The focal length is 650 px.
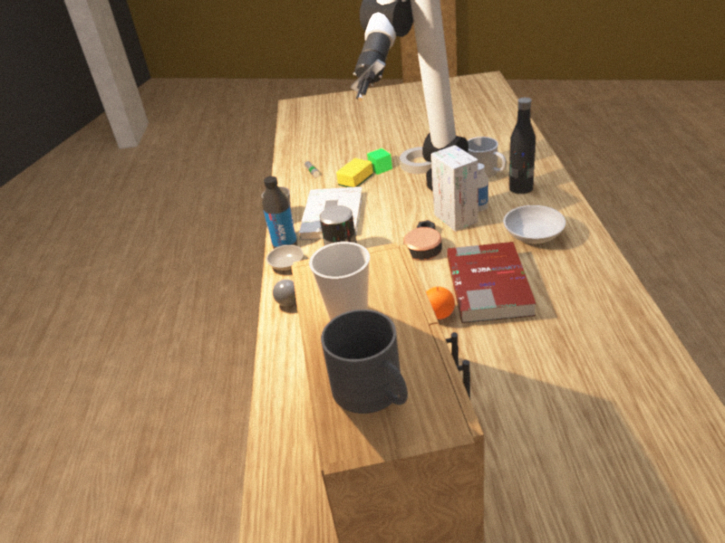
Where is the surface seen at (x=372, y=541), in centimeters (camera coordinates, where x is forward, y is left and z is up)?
(83.4, -1.2, -34.7)

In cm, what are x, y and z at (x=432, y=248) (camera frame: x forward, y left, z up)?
(140.9, -15.2, 5.0)

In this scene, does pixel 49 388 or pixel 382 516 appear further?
pixel 49 388

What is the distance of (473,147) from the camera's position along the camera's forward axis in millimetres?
1710

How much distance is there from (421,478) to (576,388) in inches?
17.17

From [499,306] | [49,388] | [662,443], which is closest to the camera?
[662,443]

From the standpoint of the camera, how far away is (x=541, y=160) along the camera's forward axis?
1.719 metres

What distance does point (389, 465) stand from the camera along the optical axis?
2.454 ft

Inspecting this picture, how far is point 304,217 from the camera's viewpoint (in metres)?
1.582

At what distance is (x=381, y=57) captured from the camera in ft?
4.276

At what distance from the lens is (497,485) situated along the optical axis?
0.965 metres

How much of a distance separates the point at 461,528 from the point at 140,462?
146.8 cm

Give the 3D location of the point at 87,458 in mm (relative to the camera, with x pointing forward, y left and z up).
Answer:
(2074, 876, -596)

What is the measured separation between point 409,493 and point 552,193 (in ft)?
3.309

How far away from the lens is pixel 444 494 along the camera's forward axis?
80.0 centimetres

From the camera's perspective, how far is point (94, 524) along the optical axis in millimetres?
1878

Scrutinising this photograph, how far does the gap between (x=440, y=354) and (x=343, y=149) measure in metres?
1.140

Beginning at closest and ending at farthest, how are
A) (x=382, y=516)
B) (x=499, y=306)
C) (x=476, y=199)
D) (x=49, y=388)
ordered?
(x=382, y=516) → (x=499, y=306) → (x=476, y=199) → (x=49, y=388)

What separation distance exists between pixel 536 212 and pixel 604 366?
1.540ft

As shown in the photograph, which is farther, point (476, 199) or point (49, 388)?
point (49, 388)

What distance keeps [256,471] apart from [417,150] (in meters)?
1.052

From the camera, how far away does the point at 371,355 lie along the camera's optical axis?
86.3cm

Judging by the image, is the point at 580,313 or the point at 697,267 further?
the point at 697,267
